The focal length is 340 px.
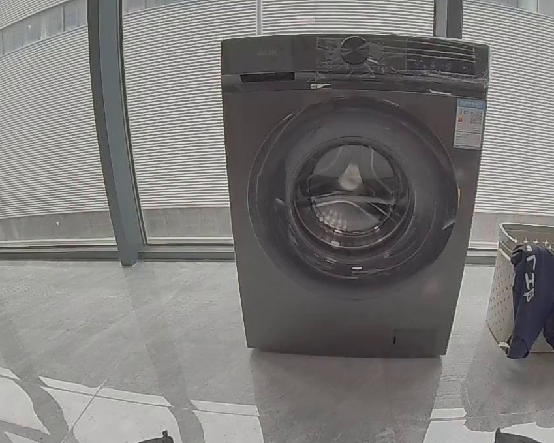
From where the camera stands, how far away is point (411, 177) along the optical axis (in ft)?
2.403

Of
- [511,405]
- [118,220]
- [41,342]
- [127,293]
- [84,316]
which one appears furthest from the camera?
[118,220]

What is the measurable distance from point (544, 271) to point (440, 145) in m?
0.440

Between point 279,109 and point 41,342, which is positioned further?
point 41,342

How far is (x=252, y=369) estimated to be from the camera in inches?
35.77

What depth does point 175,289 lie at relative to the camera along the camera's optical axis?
1.416 meters

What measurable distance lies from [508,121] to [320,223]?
1182 mm

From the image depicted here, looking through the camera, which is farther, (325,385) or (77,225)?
(77,225)

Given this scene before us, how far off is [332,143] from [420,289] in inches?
16.80

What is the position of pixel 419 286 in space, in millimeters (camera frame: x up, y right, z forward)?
(-161, 361, 804)

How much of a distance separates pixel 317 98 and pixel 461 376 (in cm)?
81.0

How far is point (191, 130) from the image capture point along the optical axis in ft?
5.210

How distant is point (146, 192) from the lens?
5.649ft

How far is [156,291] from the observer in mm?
1404

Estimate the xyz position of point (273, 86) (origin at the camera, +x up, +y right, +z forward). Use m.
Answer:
(0.295, -0.013, 0.730)

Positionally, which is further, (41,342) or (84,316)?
(84,316)

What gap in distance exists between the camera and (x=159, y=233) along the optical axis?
1.782m

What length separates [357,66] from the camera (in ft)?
2.219

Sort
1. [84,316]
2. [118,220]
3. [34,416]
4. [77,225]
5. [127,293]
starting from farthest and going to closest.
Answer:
[77,225], [118,220], [127,293], [84,316], [34,416]

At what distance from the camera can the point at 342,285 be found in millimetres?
839

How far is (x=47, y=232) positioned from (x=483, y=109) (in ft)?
7.356

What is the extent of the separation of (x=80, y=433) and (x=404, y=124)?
1064 millimetres

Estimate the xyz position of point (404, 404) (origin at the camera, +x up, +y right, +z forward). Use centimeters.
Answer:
(-45.2, 31.0, 72.2)
